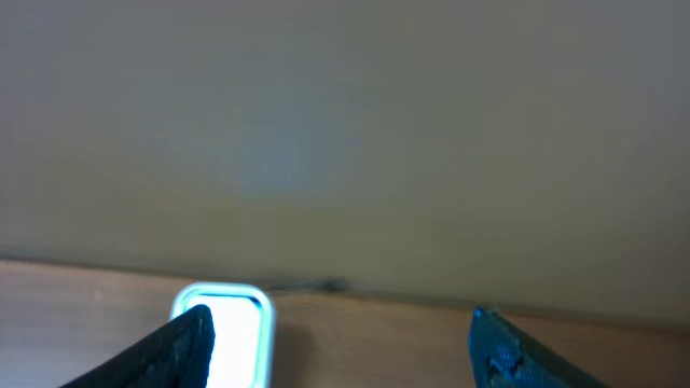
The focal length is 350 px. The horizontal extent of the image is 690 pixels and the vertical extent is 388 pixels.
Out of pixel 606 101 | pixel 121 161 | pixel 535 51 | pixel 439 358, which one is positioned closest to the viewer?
pixel 535 51

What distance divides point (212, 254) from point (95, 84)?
226 millimetres

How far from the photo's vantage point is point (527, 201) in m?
0.357

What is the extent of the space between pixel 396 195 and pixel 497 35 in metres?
0.171

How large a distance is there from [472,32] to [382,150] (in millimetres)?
120

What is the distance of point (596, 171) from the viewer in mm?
326

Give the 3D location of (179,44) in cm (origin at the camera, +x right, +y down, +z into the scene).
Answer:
(-12.1, -11.1, 26.0)

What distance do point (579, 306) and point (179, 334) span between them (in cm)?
56.5

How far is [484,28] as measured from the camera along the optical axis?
0.240 m

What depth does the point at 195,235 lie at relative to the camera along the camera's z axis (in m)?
0.410

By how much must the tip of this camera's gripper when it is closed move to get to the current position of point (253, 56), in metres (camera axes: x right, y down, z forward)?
(-0.066, -0.138, 0.170)

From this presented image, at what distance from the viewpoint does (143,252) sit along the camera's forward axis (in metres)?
0.433

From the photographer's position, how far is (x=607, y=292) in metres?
0.461

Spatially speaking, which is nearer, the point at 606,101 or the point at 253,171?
the point at 606,101

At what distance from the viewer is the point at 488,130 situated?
30.1 cm

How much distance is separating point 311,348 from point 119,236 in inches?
10.37

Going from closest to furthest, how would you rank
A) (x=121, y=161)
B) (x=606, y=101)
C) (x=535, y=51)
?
1. (x=535, y=51)
2. (x=606, y=101)
3. (x=121, y=161)

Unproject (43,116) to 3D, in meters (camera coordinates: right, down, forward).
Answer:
(-0.264, -0.067, 0.306)

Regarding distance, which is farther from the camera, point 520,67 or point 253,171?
point 253,171

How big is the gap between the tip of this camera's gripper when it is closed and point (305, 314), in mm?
365

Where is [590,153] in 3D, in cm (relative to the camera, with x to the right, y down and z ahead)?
(22.2, -3.5, 31.0)

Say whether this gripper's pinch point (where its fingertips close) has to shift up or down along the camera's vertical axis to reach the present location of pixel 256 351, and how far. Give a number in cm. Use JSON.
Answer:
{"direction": "down", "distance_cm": 11.3}

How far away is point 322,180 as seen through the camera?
0.348m

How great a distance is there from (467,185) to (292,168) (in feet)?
0.567

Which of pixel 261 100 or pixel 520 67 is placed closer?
pixel 520 67

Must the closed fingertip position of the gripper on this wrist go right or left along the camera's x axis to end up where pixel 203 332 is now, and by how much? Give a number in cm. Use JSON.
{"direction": "left", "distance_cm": 3.5}

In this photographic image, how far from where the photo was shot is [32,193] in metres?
0.369
